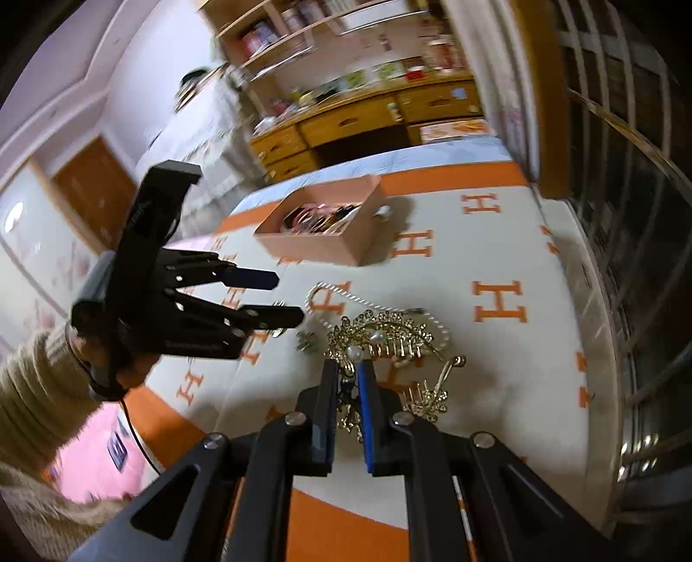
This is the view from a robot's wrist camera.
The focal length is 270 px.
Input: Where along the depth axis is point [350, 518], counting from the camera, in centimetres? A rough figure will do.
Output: approx. 14 centimetres
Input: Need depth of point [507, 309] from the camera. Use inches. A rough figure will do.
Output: approx. 8 inches
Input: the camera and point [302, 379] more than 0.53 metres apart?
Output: nope
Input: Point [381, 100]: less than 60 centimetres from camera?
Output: nope
